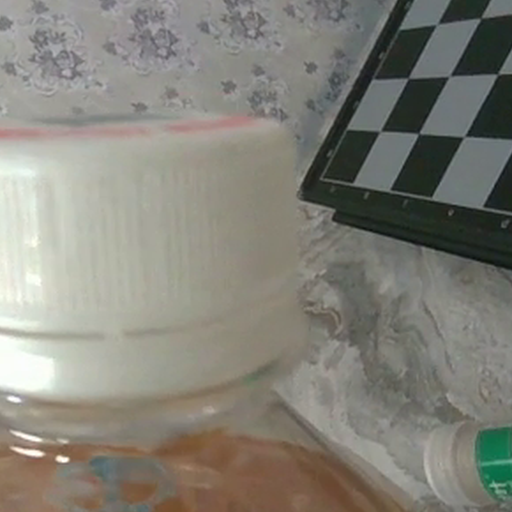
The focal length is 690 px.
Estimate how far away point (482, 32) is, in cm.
42.1
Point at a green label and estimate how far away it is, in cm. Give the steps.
Position in the image: (498, 474)
Endpoints: (490, 430), (508, 498)
Span in pixels = √((508 − 490)² + (498 − 430)²) = 70 px
Physical span ≈ 3.1 cm
Depth = focal length × physical span / span in pixels = 690 × 3.1 / 70 = 30.6 cm
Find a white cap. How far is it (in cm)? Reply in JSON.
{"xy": [55, 313], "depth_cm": 7.3}
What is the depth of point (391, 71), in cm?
48.7
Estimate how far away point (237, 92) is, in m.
0.630
